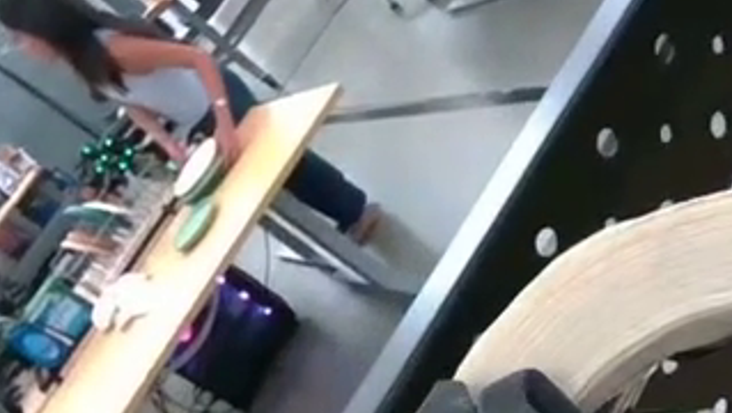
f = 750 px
How do the surface at column 235, row 24 and the surface at column 551, row 388 compare, which is closer to the camera? Tell me briefly. The surface at column 551, row 388, by the look of it.
How do the surface at column 515, row 40 and the surface at column 382, row 404 compare, which is closer to the camera? Tell me briefly. The surface at column 382, row 404, by the look of it.
How do the surface at column 538, row 21 and the surface at column 69, row 336 compare, which is closer to the camera? Tell me briefly. The surface at column 69, row 336, by the look of it.
depth from camera for the surface at column 432, row 102
[m] Roughly is fine. Tell me briefly. 3.5 meters.
How far does the surface at column 538, row 21 sit from the surface at column 551, row 388 in m? Roughly is fine. Tell me briefly. Approximately 3.2 meters.
How far is the surface at column 432, row 102 away from the surface at column 382, row 404 in m? Roughly is fine. Tell me briefly. Roughly 3.4 meters.
